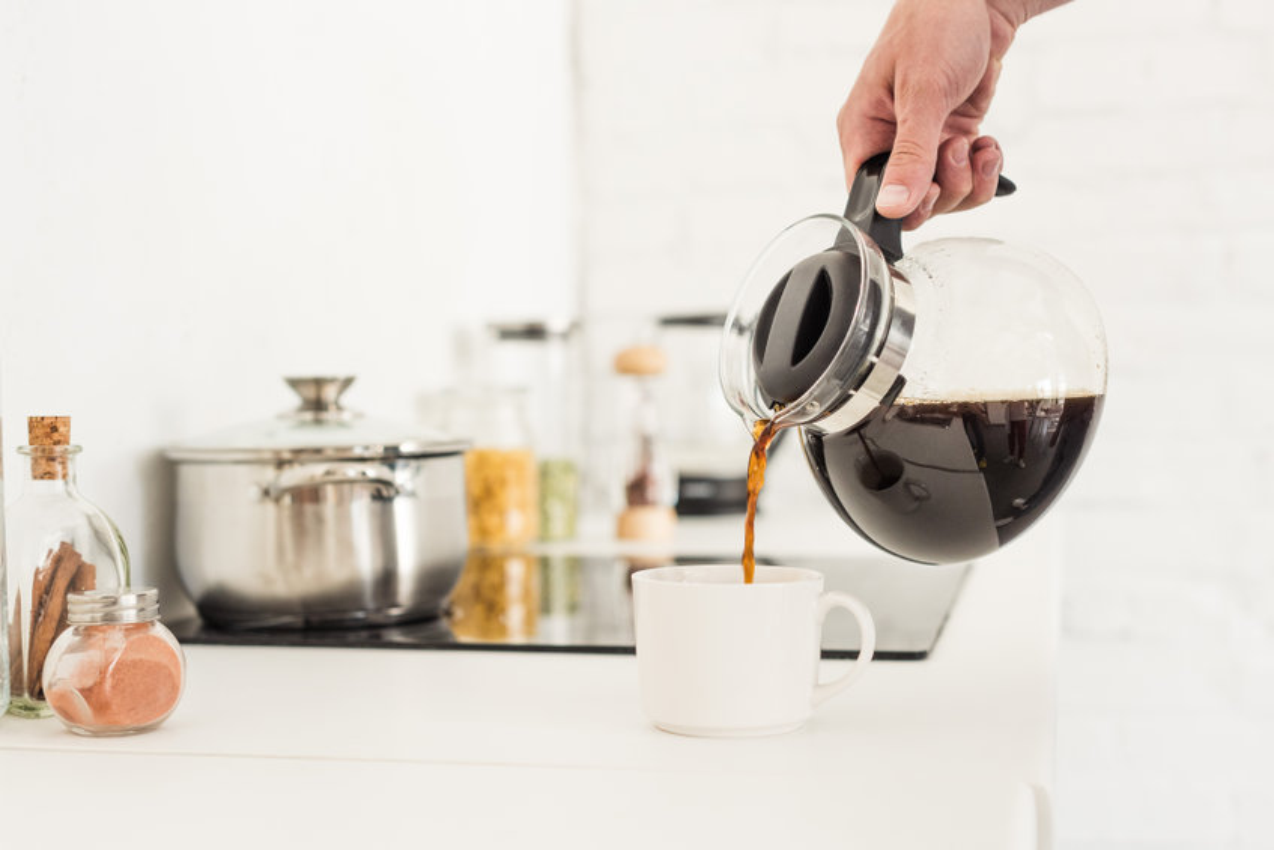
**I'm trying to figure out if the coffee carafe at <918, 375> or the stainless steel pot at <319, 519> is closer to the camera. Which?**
The coffee carafe.

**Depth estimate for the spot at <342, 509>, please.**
125.2 centimetres.

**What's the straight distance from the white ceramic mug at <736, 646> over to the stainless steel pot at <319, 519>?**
34.8 centimetres.

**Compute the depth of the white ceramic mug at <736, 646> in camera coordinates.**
99.3 centimetres.

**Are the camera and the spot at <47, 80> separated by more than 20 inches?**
Yes.

